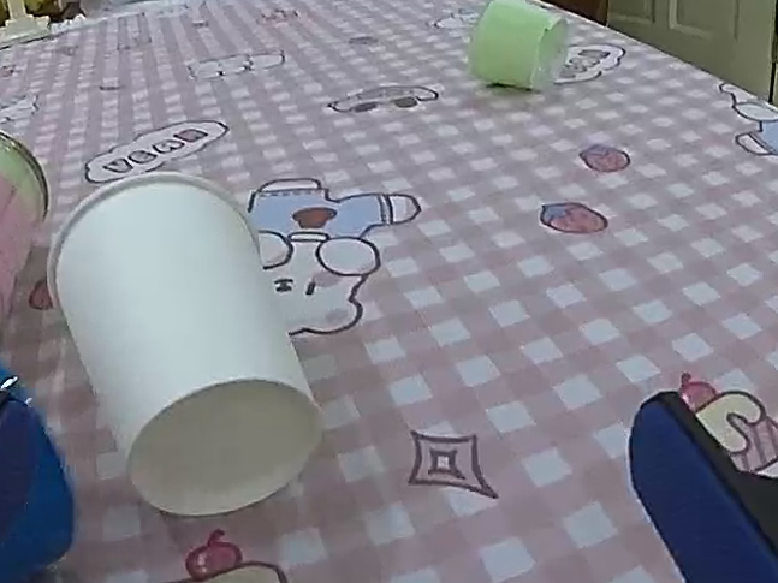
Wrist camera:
The camera sees the pink checked tablecloth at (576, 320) at a depth of 0.253 m.
The white paper cup at (185, 346) is approximately 0.055 m in width.
From the camera's viewpoint, the farther of the white paper cup at (185, 346) and the small green cup at (517, 43) is the small green cup.
